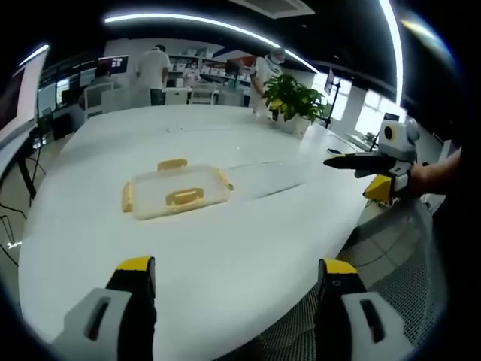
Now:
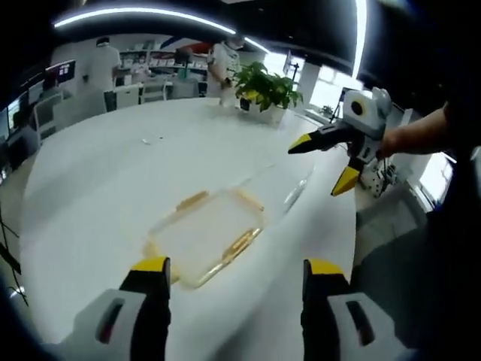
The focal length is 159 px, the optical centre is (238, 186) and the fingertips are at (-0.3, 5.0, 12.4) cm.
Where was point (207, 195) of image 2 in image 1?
[187, 164]
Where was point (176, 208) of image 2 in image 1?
[158, 167]
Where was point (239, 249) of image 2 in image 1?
[186, 203]
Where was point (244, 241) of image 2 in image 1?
[191, 197]
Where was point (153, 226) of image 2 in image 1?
[139, 177]
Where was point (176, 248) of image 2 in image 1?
[143, 194]
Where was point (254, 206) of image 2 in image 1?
[223, 183]
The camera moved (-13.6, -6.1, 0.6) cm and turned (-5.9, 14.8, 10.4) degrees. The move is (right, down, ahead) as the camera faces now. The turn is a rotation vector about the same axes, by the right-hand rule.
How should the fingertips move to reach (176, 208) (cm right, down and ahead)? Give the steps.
Same point in image 1: (158, 167)
Lens distortion: too large to triangulate
Depth by eye: about 21.8 cm
Right of the camera: about -9.0 cm
Down from the camera: about 3.3 cm
From the fingertips = (right, down, depth) - fingertips = (-9.0, 3.3, 21.8) - (-0.3, 5.0, 12.4) = (-8.7, -1.7, 9.4) cm
If I closed now, would that point be between the fingertips? no
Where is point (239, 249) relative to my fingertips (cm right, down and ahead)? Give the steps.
Same point in image 1: (186, 203)
Lens distortion: small
Without the rotation = (186, 203) rotated by (5.9, -14.8, -10.4) degrees = (139, 202)
Parallax in x = 139 - 239 = -100 px
Pixels from centre = 139 - 238 = -99 px
Depth = (focal length * move right - pixels from centre * move ahead) / parallax = (159 * (-13.6) - (-99) * 0.6) / (-100) = (-2162.4 - (-59.4)) / (-100) = -2103 / (-100) = 21.0 cm
Right of the camera: about 0.1 cm
Down from the camera: about 8.8 cm
From the fingertips = (right, down, depth) - fingertips = (0.1, 8.8, 21.0) - (-0.3, 5.0, 12.4) = (0.4, 3.8, 8.6) cm
If I closed now, would that point be between the fingertips? no
